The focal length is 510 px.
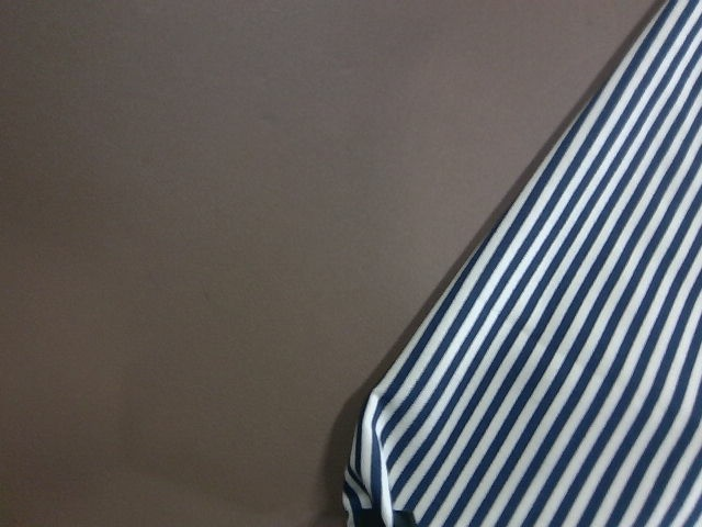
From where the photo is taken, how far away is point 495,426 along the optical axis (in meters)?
0.16

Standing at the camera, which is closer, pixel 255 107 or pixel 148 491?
pixel 148 491

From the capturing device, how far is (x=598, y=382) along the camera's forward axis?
164 mm

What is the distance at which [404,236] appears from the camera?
174mm

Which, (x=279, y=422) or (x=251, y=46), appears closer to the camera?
(x=279, y=422)

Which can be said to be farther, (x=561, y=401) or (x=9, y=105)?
(x=9, y=105)

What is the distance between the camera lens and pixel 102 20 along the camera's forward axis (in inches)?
7.46

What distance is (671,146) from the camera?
177mm

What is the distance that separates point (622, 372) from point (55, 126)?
0.694ft

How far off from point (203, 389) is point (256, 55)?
11.9 centimetres

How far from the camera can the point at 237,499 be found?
0.16 meters

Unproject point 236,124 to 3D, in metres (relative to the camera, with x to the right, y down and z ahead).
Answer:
(-0.041, -0.050, 0.182)

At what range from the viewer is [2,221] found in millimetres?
176

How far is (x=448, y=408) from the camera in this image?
0.16 metres

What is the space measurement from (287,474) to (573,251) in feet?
0.39

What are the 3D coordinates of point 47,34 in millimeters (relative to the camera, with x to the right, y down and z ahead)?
(-113, -86, 189)

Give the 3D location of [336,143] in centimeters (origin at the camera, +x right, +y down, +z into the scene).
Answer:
(-0.5, -4.3, 18.0)

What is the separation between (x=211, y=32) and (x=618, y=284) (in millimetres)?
169

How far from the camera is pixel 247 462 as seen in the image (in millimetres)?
162

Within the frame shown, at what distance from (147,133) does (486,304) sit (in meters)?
0.13

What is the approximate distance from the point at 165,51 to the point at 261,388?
127mm
